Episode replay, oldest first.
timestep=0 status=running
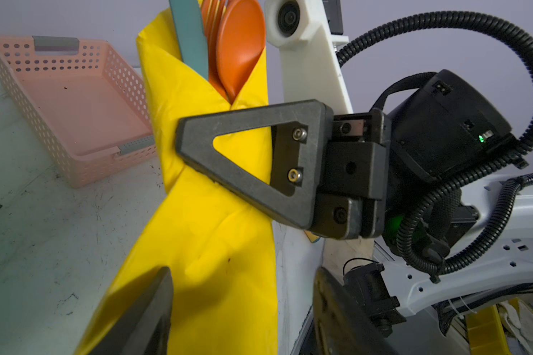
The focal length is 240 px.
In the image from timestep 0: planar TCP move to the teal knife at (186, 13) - left: 2.5 centimeters and up: 8.7 centimeters
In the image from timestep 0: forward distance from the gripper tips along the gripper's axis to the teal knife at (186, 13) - 6.0 centimeters
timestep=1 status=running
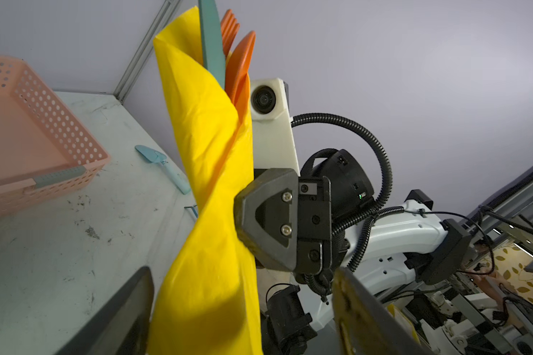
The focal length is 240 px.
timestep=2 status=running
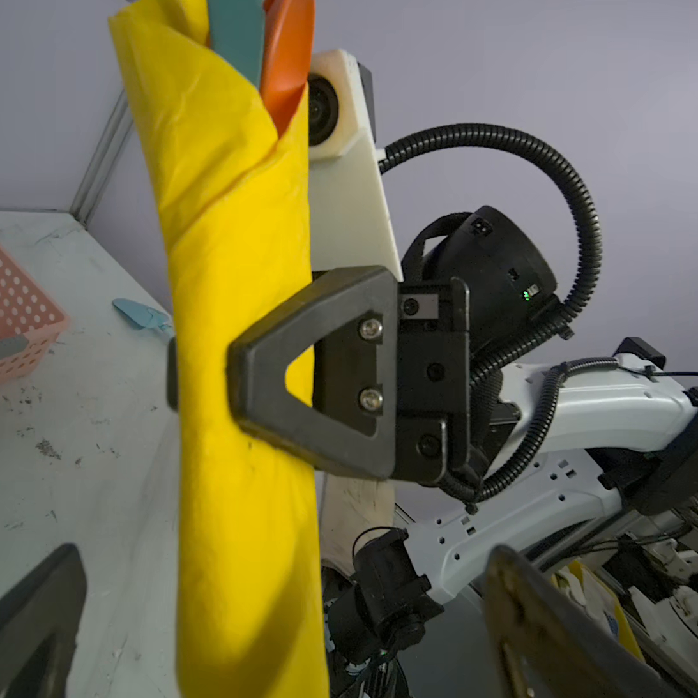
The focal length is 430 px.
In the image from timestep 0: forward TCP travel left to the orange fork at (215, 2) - 7.2 centimeters
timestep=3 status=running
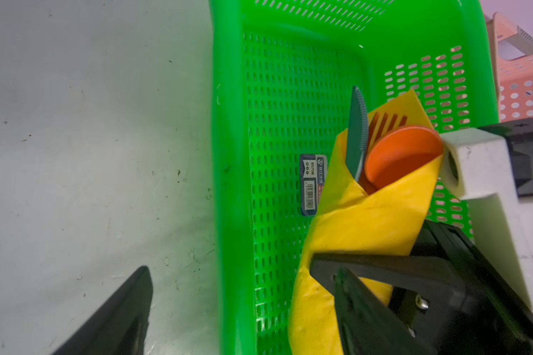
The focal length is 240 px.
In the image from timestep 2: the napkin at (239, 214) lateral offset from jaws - left: 1.0 centimeters
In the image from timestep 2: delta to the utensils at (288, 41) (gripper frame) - right: 0.1 centimeters, up: 9.9 centimeters and forward: 6.7 centimeters
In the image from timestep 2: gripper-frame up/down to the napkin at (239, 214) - up: 6.6 centimeters
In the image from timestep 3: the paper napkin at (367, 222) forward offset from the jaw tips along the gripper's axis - 5.3 centimeters
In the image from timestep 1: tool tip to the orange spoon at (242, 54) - 10.0 centimeters
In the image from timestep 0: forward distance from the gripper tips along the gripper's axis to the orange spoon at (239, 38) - 7.2 centimeters
